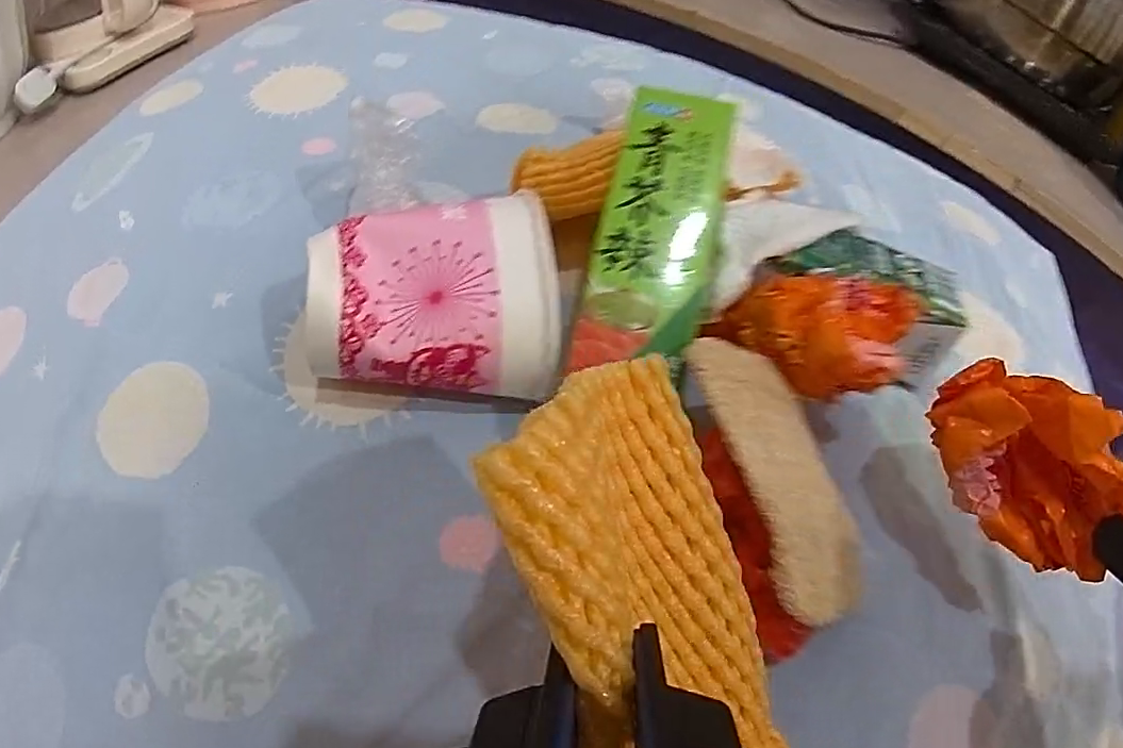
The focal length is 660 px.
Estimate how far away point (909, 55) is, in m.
0.533
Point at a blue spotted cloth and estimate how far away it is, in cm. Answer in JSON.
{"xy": [72, 420], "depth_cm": 19.2}
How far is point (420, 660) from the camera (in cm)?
18.6
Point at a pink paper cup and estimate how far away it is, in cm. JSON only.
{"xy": [434, 303], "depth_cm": 20.3}
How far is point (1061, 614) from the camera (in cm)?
25.2
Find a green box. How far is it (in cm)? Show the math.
Pixel: (658, 239)
Endpoints: (596, 225), (721, 254)
Span in the image = sqrt((721 - 596)^2 + (254 - 225)^2) = 128 px
Actual span: about 4.4 cm
Distance = focal length * actual span / span in the image = 660 * 4.4 / 128 = 22.7 cm
